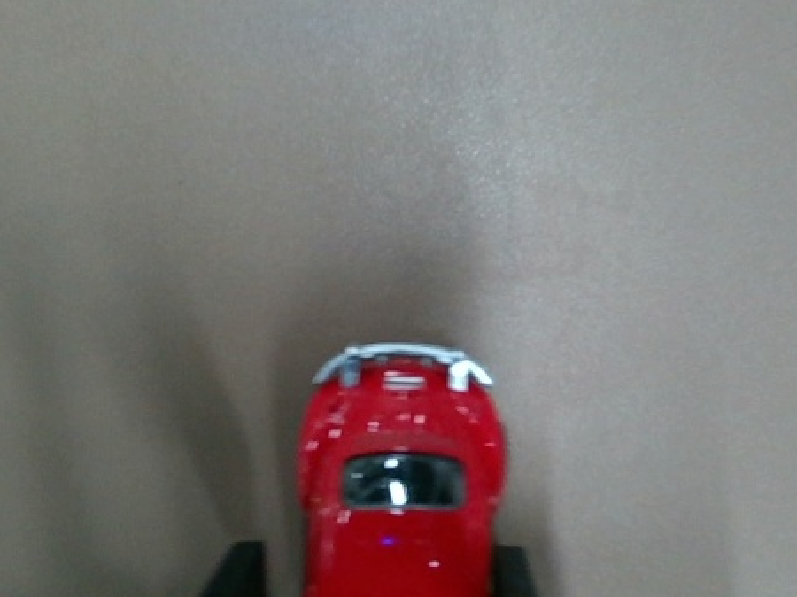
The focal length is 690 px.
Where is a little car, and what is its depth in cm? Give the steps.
Position in the image: (399, 473)
Endpoints: (306, 549), (490, 550)
Span in the image = sqrt((490 - 306)^2 + (550 - 549)^2) = 184 px
Actual span: about 3.7 cm
Distance from the camera = focal length * actual span / span in the image = 690 * 3.7 / 184 = 13.9 cm
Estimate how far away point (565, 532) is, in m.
0.170
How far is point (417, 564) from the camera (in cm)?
13.1
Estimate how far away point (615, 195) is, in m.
0.162
